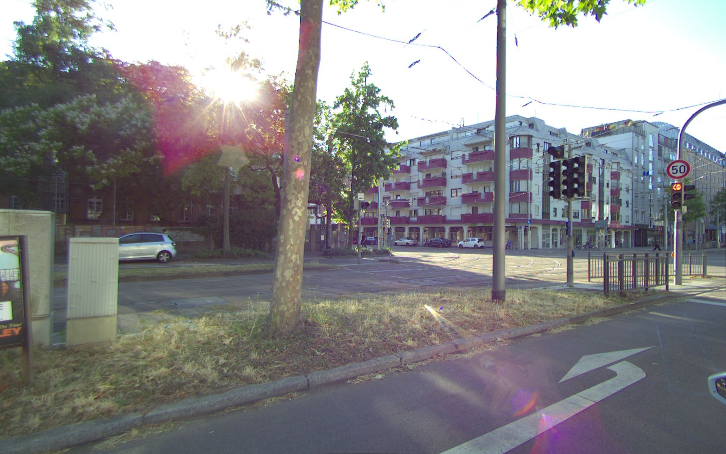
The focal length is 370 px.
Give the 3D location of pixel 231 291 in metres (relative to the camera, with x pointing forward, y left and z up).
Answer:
(9.66, 3.47, -1.53)

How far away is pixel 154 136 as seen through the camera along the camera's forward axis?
21589mm

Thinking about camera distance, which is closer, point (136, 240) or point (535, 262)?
point (136, 240)

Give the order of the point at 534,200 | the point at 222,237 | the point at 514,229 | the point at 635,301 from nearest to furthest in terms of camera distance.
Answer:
1. the point at 635,301
2. the point at 222,237
3. the point at 534,200
4. the point at 514,229

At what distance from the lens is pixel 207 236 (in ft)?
85.7

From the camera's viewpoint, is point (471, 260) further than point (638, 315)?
Yes

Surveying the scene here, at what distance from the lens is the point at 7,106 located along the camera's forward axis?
18933 mm

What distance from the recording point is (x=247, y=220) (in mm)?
27553

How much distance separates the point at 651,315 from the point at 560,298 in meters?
1.50

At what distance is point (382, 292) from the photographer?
8.73 meters

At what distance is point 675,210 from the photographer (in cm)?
5330

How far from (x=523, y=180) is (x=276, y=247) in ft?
162

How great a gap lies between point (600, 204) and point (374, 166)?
179ft

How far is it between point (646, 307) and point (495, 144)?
176 inches

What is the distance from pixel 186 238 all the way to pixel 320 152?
35.4 ft

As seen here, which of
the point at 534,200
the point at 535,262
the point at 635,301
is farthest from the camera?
the point at 534,200

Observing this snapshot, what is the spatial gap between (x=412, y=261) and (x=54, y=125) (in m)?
19.9

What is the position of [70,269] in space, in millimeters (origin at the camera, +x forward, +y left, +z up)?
(4129, 3271, -427)

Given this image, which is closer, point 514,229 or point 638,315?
point 638,315

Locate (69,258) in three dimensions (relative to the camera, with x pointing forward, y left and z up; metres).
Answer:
(4.15, 3.30, -0.31)

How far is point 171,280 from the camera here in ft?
37.8

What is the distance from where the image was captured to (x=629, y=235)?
7023 cm

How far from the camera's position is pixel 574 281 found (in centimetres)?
1153
